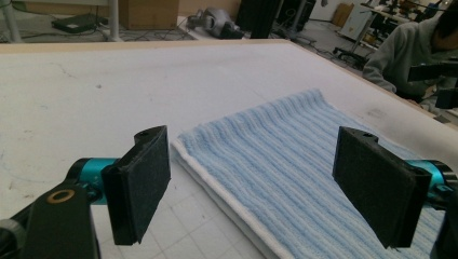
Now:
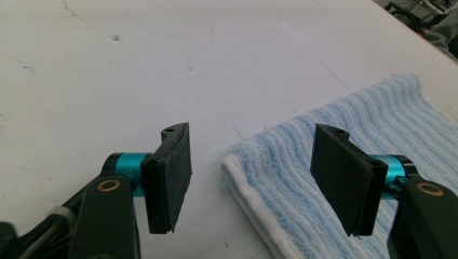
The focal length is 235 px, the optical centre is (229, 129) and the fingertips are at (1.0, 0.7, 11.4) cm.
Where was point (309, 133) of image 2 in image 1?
[230, 124]
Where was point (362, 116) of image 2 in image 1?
[272, 114]
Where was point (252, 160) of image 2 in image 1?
[189, 140]
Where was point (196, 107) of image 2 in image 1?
[155, 120]
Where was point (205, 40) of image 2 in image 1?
[162, 82]
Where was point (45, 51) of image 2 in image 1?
[53, 97]
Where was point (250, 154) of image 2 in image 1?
[188, 137]
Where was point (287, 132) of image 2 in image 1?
[214, 124]
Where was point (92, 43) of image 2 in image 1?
[83, 90]
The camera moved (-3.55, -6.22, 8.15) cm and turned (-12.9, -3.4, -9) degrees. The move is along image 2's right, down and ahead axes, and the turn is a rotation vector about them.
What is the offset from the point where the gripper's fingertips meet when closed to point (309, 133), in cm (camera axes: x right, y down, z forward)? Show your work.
In image 1: (230, 124)
Lens distortion: small
With the camera's turn undone = (230, 124) rotated by (12.9, 3.4, 9) degrees = (249, 71)
Disparity in y = 71 - 133 = -62 px
Pixels from centre = 71 - 129 = -58 px
Depth = (focal length * move down - pixels from centre * move ahead) / disparity = (235 * (-6.22) - (-58) * 8.15) / (-62) = (-1461.7 - (-472.7)) / (-62) = -989 / (-62) = 16.0 cm
Right of the camera = (x - centre x) * depth / focal length = (309 - 229) * 16.0 / 235 = 5.4 cm
Down from the camera = (y - centre y) * depth / focal length = (133 - 129) * 16.0 / 235 = 0.3 cm
From the fingertips = (right, down, depth) - fingertips = (5.4, 0.3, 16.0) - (1.0, 0.7, 11.4) = (4.4, -0.4, 4.6) cm
If I closed now, would that point be between the fingertips? no
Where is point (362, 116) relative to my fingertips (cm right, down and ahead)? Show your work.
In image 1: (272, 114)
Lens distortion: small
With the camera's turn undone = (272, 114) rotated by (12.9, 3.4, 9) degrees = (295, 67)
Disparity in x = 295 - 362 = -67 px
Pixels from centre = 295 - 229 = 66 px
Depth = (focal length * move right - pixels from centre * move ahead) / disparity = (235 * (-3.55) - 66 * 8.15) / (-67) = (-834.25 - 537.9) / (-67) = -1372.15 / (-67) = 20.5 cm
Right of the camera = (x - centre x) * depth / focal length = (362 - 229) * 20.5 / 235 = 11.6 cm
Down from the camera = (y - centre y) * depth / focal length = (116 - 129) * 20.5 / 235 = -1.1 cm
From the fingertips = (right, down, depth) - fingertips = (11.6, -1.1, 20.5) - (1.0, 0.7, 11.4) = (10.6, -1.8, 9.1) cm
If I closed now, would that point be between the fingertips? no
